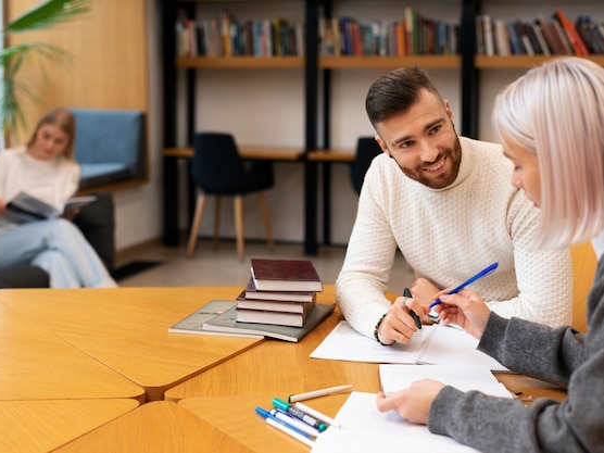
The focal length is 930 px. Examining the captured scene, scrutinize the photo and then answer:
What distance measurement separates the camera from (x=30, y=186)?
455 centimetres

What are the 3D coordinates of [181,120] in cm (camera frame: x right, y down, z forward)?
(-92, -82, 711)

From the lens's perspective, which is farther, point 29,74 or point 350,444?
point 29,74

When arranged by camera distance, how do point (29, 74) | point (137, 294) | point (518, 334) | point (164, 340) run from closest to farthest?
point (518, 334) < point (164, 340) < point (137, 294) < point (29, 74)

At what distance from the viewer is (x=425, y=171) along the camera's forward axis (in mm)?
1943

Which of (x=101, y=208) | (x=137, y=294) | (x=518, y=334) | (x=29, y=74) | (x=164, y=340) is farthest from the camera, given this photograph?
(x=29, y=74)

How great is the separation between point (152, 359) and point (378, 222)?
2.26 feet

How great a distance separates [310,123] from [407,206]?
4421 millimetres

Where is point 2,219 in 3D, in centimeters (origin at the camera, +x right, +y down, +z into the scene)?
(-140, -3, 431)

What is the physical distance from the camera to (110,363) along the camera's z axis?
5.43 ft

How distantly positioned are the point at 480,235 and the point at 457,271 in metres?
0.11

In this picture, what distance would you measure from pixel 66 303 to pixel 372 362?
0.81 meters

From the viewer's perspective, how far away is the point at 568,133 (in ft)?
3.59

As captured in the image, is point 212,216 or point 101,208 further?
point 212,216

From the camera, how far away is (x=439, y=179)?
198 centimetres

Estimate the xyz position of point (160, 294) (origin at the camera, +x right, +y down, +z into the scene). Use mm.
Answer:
(-336, 162, 2192)

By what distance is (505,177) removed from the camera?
6.56 ft

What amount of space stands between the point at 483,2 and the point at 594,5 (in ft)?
2.40

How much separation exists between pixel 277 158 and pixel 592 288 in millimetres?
5240

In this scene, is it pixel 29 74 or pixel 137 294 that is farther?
pixel 29 74

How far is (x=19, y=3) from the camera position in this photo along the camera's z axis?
5.92 m

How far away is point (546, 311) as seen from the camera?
1837mm

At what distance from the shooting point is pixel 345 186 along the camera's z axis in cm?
684
